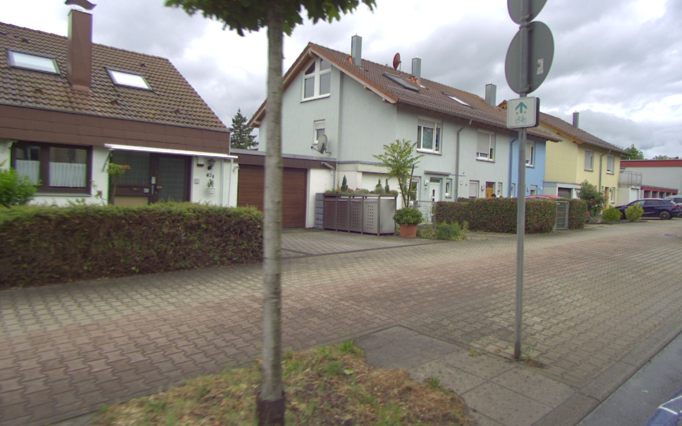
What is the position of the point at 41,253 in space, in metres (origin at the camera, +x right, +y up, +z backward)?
(-3.95, -0.51, -5.59)

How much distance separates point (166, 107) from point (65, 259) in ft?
27.3

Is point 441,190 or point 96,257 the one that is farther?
point 441,190

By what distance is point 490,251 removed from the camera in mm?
10018

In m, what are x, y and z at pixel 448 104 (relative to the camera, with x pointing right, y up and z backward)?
(5.24, 5.13, -21.07)

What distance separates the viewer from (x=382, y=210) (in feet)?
45.7

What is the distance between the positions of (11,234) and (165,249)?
1991 millimetres

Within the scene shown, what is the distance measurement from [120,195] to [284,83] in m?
10.8

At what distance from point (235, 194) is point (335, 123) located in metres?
8.90

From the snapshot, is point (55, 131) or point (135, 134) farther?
point (135, 134)

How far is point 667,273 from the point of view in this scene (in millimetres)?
8215

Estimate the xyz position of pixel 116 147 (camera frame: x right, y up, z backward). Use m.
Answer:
(-5.50, 1.55, -10.33)

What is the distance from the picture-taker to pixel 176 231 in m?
6.87

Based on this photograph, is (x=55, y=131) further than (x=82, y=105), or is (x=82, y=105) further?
(x=82, y=105)

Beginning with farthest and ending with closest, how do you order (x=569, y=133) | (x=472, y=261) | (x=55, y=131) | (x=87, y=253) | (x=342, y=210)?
(x=569, y=133) > (x=342, y=210) > (x=55, y=131) > (x=472, y=261) > (x=87, y=253)

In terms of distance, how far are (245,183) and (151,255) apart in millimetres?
7856

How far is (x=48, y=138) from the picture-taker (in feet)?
33.1

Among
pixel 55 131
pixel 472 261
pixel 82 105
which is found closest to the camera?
pixel 472 261

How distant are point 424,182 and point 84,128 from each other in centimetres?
1412

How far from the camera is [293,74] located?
8.14ft

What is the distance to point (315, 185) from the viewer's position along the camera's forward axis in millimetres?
16032

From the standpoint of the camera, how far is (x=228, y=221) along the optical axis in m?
7.35

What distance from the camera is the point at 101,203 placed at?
6.28 meters
